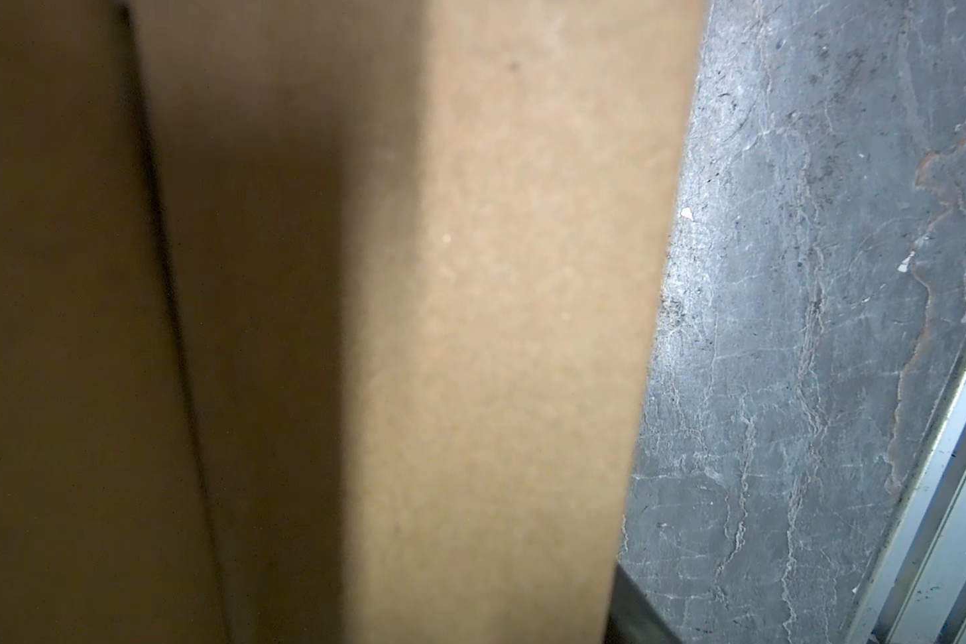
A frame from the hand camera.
<question>is the gripper right of the marble at (880, 101)</question>
<answer>no</answer>
<question>The marble at (880, 101): how far in front of the fingers, along the direction the hand points? [inches]</question>
<answer>around 4.8 inches</answer>
